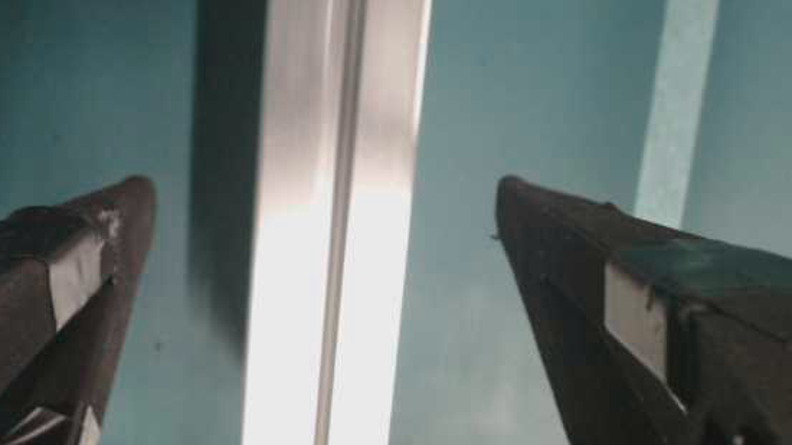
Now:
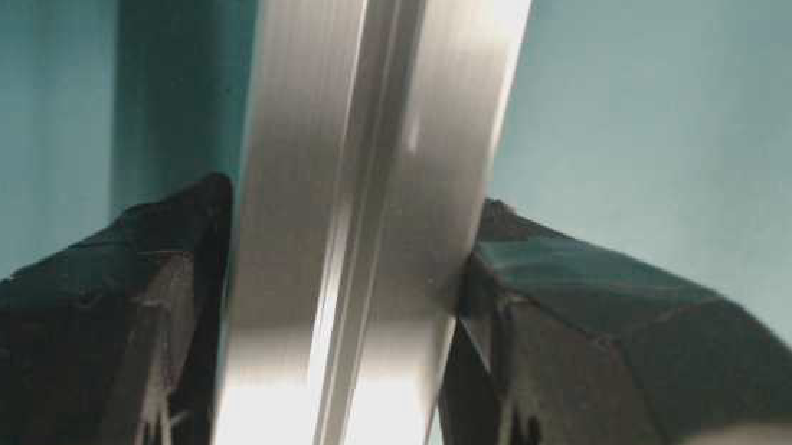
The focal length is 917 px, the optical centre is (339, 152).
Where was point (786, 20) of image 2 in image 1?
out of view
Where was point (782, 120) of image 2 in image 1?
out of view
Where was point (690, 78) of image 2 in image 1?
out of view
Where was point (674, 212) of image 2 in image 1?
out of view
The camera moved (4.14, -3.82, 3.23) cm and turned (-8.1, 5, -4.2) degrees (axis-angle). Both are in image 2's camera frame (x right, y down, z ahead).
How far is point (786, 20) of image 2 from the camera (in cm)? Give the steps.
Match in image 1: out of view, so can't triangulate
Estimated depth ~ 18.6 cm
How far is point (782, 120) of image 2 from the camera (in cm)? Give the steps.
Match in image 1: out of view, so can't triangulate
Estimated depth ~ 19.4 cm
